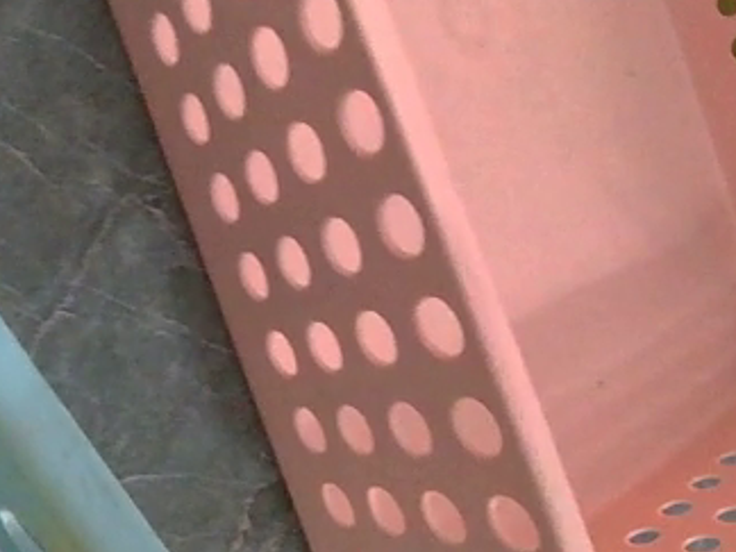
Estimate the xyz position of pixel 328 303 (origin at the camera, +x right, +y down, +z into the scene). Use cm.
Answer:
(-0.6, 0.4, 14.1)

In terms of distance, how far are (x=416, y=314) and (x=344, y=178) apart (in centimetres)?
2.2

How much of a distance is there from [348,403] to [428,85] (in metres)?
0.10

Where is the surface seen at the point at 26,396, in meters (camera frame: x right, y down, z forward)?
(-0.029, 0.010, 0.075)

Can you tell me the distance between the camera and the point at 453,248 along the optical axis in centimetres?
10.9

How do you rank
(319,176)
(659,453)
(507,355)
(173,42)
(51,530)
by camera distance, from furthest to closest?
(659,453) > (173,42) > (319,176) > (507,355) > (51,530)

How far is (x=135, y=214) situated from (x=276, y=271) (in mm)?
37

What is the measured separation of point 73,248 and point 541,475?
9.7cm

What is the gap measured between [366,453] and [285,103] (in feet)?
0.19

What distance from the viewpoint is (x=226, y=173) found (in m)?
0.15

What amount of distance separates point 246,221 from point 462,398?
0.06m

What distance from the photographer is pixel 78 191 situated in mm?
166

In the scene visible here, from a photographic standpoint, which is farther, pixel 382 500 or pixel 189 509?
pixel 189 509

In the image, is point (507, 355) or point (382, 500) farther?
point (382, 500)

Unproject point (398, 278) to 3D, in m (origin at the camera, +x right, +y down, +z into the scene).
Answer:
(0.004, 0.000, 0.123)

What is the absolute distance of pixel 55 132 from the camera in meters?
0.16

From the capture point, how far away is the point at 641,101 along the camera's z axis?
27.3cm

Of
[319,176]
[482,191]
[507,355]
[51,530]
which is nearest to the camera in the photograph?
[51,530]

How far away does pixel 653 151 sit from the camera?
273 mm

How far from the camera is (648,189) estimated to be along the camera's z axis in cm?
26.8

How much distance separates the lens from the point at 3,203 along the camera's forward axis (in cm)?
15.8

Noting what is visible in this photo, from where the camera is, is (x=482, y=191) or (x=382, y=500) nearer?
(x=382, y=500)

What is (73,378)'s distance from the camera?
160 millimetres
